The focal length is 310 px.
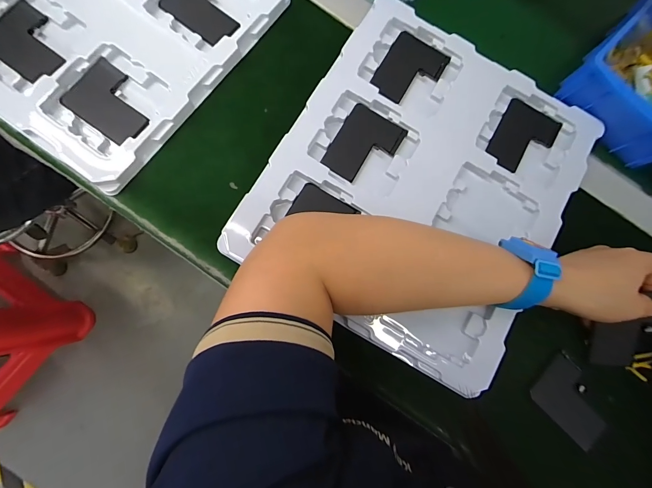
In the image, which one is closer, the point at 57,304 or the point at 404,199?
the point at 404,199

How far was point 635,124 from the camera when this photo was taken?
1.025 feet

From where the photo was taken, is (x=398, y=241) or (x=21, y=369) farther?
(x=21, y=369)

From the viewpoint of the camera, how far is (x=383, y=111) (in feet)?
1.058

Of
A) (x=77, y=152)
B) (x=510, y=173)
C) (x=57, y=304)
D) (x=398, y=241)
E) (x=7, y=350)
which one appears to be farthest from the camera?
(x=57, y=304)

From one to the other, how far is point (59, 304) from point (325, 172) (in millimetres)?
991

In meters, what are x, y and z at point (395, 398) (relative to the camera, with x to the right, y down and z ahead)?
(0.066, 0.146, 0.294)

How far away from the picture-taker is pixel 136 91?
310 millimetres

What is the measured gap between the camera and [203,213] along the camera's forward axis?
29.9 cm

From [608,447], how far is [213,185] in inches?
17.67

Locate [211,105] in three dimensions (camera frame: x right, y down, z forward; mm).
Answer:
(-117, -142, 321)

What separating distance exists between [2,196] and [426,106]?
2.264 feet

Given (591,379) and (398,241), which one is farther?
(591,379)

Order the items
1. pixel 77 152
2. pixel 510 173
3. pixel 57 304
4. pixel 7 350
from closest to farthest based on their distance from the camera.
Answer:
1. pixel 77 152
2. pixel 510 173
3. pixel 7 350
4. pixel 57 304

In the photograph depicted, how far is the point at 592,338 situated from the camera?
308mm

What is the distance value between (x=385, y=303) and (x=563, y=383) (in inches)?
8.61

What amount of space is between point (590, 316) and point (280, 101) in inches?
13.65

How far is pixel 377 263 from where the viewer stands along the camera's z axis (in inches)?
9.04

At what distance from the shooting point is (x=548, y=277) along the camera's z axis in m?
0.240

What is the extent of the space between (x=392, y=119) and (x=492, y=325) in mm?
225

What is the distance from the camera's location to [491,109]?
0.329 meters

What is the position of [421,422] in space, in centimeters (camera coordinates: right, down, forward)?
(8.9, 16.8, 29.4)

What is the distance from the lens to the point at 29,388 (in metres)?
0.904
